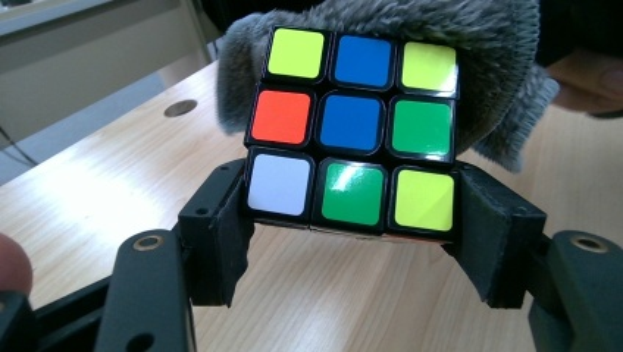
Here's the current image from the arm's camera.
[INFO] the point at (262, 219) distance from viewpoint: 9.1 cm
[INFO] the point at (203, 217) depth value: 7.2 cm
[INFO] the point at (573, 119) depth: 29.6 cm
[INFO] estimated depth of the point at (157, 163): 35.5 cm
